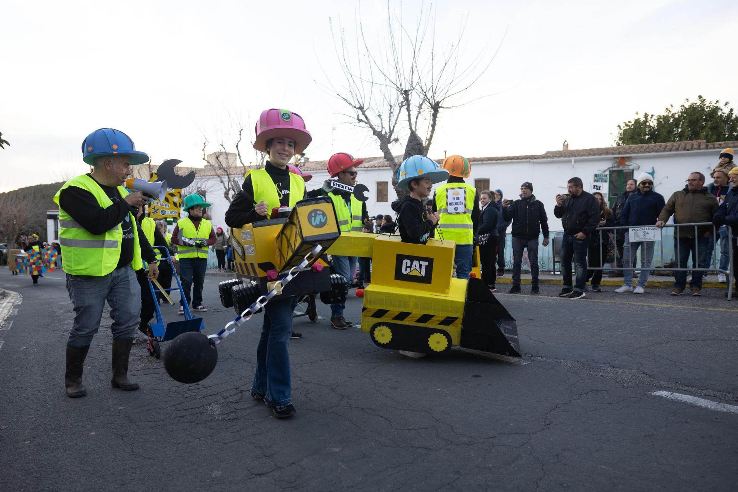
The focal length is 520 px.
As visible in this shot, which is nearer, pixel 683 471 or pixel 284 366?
pixel 683 471

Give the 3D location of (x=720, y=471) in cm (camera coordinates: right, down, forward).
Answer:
(174, 112, 257)

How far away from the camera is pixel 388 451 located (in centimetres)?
290

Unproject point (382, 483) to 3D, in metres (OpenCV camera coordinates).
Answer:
(0.06, 1.17, 2.55)

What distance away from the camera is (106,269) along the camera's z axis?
398 centimetres

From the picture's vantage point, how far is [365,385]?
4133mm

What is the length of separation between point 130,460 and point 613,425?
285 centimetres

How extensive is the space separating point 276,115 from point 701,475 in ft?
10.4

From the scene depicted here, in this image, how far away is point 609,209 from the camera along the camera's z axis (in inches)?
439

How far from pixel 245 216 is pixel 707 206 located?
8649 mm

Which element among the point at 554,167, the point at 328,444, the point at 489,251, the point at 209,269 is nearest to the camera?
the point at 328,444

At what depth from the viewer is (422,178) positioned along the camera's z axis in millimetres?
4949

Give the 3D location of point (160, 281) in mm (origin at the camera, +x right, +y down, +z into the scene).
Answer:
(-3473, 590, 8617)

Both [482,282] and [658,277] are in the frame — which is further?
[658,277]

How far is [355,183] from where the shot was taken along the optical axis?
735cm

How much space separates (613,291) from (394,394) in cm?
738

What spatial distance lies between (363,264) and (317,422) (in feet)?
29.9

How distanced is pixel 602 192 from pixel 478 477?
11941 mm

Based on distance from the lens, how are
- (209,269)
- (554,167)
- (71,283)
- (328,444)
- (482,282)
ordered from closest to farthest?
1. (328,444)
2. (71,283)
3. (482,282)
4. (209,269)
5. (554,167)

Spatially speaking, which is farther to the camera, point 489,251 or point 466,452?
point 489,251

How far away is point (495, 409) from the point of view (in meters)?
3.49

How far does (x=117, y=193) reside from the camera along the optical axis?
4.19 m

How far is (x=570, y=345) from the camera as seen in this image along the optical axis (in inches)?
207
